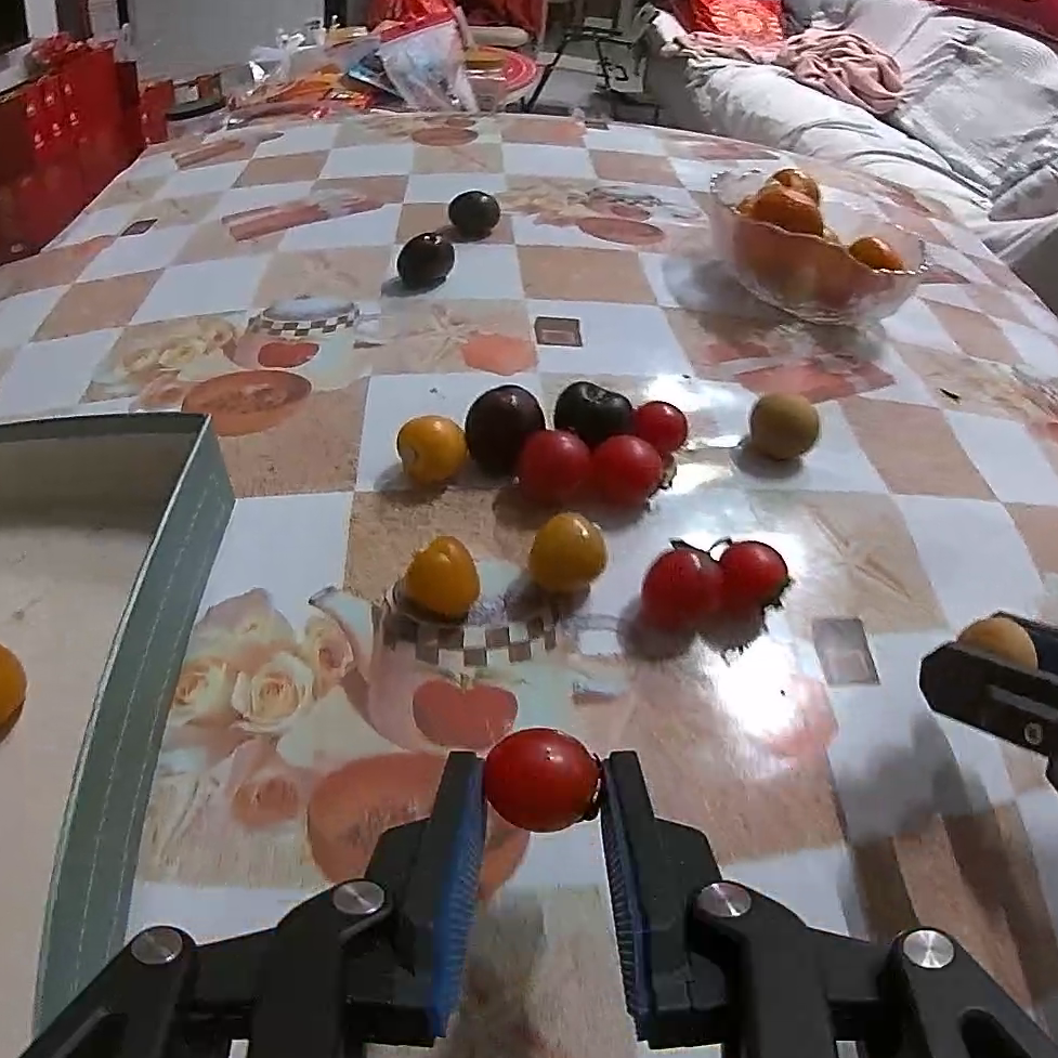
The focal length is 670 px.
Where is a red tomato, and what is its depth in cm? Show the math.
Position in the image: (539, 776)
Opposite edges: (541, 728), (541, 831)
Size in pixels = 831 - 728 = 103 px
Actual size ~ 1.9 cm
Distance from the camera = focal length * actual size / size in pixels = 670 * 1.9 / 103 = 12.4 cm
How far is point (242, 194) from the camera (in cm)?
35.9
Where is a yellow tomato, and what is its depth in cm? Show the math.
Position in the image: (443, 586)
Opposite edges: (428, 610), (461, 543)
Size in pixels = sqrt((461 - 428)**2 + (610 - 543)**2) = 75 px
Actual size ~ 2.0 cm
Distance from the camera = focal length * actual size / size in pixels = 670 * 2.0 / 75 = 17.9 cm
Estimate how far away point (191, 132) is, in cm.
67.5
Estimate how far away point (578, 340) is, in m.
0.270
